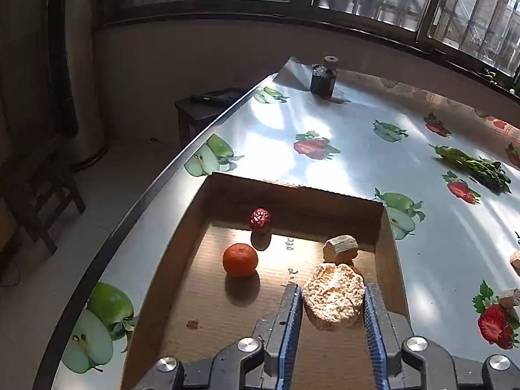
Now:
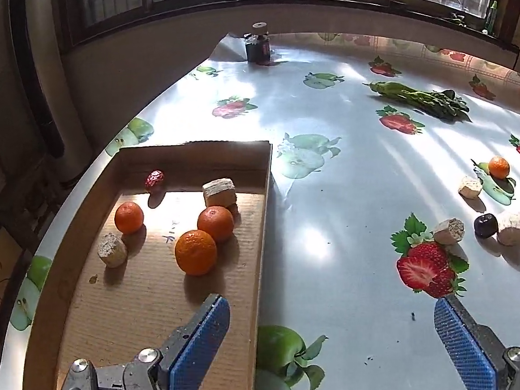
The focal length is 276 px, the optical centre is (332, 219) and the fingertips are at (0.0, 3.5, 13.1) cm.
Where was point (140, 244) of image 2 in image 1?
[255, 291]
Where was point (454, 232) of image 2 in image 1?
[516, 299]
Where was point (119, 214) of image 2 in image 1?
[233, 257]
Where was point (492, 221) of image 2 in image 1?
out of view
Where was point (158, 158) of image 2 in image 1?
[256, 192]
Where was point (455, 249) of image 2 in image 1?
[512, 311]
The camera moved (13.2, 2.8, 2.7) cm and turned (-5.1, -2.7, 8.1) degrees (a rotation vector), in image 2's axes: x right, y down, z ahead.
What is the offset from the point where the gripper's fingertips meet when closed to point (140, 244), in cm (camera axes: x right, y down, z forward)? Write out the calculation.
Match in image 1: (255, 291)
Lens distortion: too large to triangulate
Estimated depth ≈ 21.6 cm
Right of the camera ≈ -18.3 cm
Down from the camera ≈ 2.4 cm
From the fingertips = (right, down, depth) − fingertips = (-18.3, 2.4, 21.6) − (0.0, 3.5, 13.1) = (-18.3, -1.1, 8.5) cm
Would the fingertips close on that exact spot? no
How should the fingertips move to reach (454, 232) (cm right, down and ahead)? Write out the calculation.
Match in image 1: (516, 299)
Lens distortion: too large to triangulate
Estimated depth ≈ 24.0 cm
Right of the camera ≈ 11.4 cm
Down from the camera ≈ 1.2 cm
From the fingertips = (right, down, depth) − fingertips = (11.4, 1.2, 24.0) − (0.0, 3.5, 13.1) = (11.4, -2.3, 10.9) cm
Would the fingertips close on that exact spot? no
